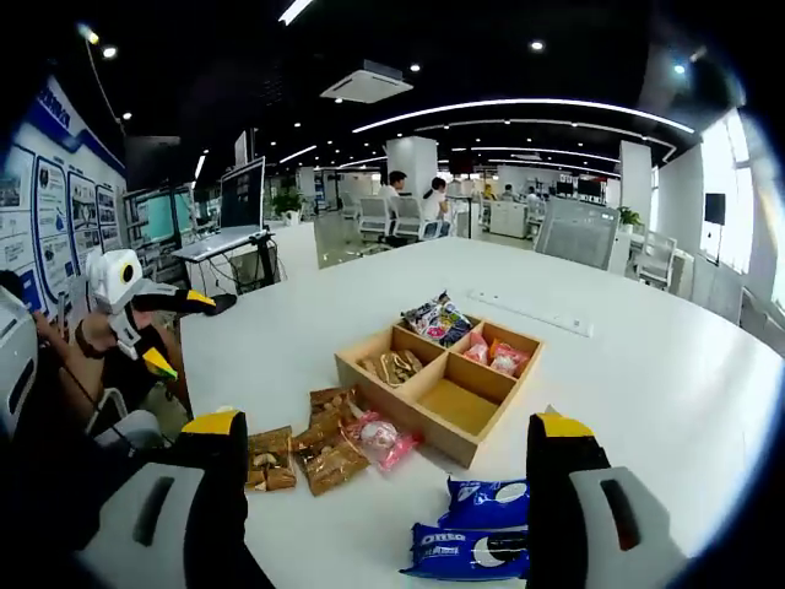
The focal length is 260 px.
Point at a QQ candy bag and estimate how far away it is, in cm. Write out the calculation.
Pixel: (437, 318)
Edges: (420, 336), (454, 307)
Span in pixels = √((454 − 420)² + (336 − 307)²) = 45 px
Actual span ≈ 6.6 cm
Distance = focal length × actual span ÷ span in pixels = 260 × 6.6 ÷ 45 = 38.1 cm
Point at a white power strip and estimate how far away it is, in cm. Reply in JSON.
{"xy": [528, 313], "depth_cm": 48.1}
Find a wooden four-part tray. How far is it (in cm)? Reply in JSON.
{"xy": [470, 450], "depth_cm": 19.3}
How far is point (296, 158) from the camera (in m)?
5.218
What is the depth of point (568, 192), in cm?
443.2
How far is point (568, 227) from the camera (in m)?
1.066
